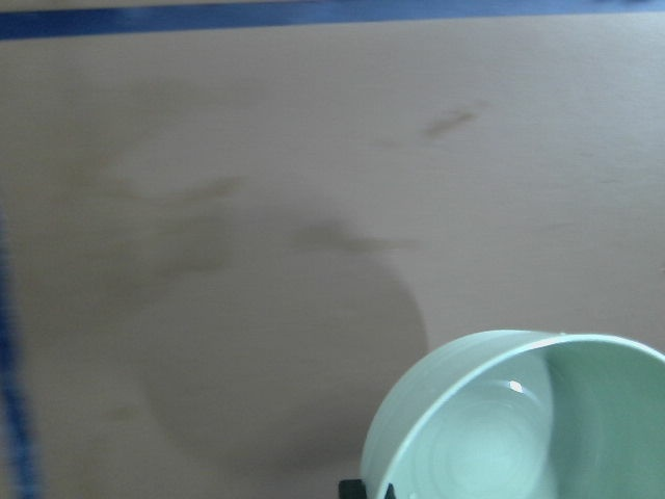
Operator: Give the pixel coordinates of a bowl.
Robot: (519, 427)
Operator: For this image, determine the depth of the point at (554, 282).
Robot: From the lens, the point at (554, 282) is about 10.2 inches away.
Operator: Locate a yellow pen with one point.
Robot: The camera can't see the yellow pen from here.
